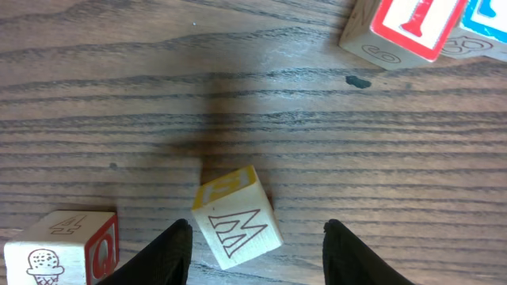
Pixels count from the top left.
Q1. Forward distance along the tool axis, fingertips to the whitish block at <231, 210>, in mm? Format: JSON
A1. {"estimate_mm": 10}

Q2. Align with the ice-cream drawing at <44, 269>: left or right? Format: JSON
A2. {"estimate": "left"}

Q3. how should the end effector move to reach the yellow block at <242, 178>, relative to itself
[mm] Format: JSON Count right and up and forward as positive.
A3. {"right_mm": -5, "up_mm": 7, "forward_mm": 26}

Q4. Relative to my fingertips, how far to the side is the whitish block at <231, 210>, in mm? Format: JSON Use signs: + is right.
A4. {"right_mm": -8}

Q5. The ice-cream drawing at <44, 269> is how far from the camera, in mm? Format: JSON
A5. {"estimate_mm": 102}

